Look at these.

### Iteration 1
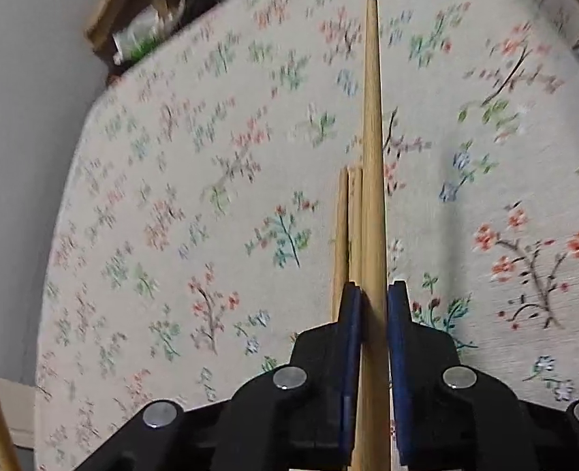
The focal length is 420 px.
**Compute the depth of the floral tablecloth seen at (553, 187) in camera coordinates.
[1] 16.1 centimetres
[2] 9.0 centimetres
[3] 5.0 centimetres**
1


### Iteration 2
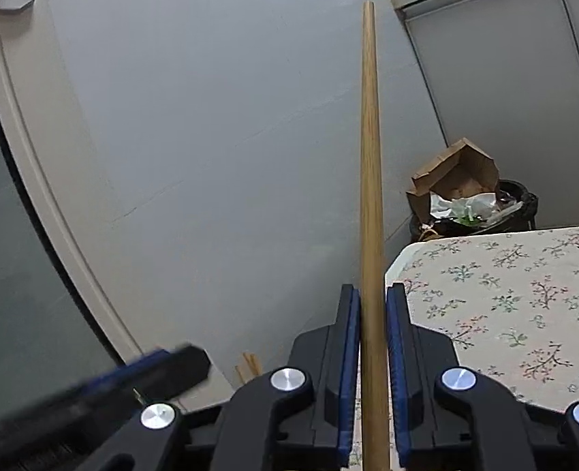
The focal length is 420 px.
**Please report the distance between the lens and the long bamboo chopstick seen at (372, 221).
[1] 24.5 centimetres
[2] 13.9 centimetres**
2

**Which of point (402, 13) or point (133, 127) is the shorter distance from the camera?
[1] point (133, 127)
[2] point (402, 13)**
1

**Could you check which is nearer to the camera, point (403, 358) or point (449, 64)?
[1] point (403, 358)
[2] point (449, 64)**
1

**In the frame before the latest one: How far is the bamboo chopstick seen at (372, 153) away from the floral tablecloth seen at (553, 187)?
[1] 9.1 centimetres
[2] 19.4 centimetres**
1

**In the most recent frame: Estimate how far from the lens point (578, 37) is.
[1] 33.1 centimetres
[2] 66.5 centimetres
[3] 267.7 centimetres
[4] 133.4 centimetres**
2

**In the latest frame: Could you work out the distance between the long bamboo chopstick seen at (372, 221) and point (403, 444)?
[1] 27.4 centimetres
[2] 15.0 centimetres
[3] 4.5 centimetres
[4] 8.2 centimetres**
4

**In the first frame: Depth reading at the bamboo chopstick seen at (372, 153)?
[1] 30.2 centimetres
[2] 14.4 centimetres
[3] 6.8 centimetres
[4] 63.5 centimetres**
2

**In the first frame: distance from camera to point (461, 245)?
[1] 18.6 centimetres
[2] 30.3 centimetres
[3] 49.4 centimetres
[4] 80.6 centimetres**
1

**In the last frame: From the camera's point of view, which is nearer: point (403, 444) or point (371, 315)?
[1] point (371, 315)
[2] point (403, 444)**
2

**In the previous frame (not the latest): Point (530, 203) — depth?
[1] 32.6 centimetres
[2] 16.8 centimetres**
2

